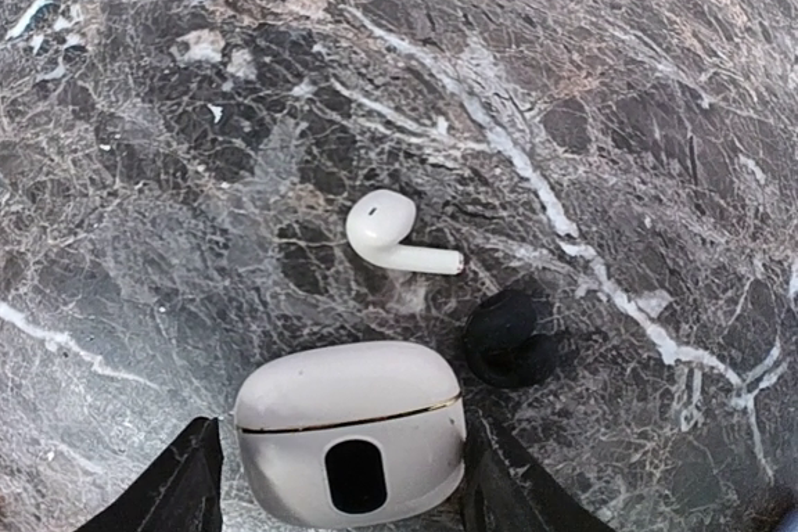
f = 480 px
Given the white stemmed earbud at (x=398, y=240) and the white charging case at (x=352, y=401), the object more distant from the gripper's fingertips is the white stemmed earbud.
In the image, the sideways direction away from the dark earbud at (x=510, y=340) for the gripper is left.
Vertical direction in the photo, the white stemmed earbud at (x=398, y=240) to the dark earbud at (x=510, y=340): down.
